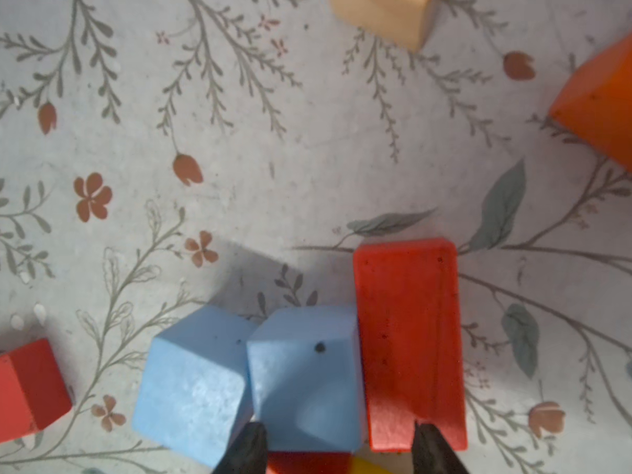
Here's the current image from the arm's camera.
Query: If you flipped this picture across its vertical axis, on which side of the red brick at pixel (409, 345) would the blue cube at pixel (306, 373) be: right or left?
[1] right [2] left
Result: [1]
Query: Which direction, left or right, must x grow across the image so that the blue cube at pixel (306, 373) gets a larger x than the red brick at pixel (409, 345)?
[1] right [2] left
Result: [2]
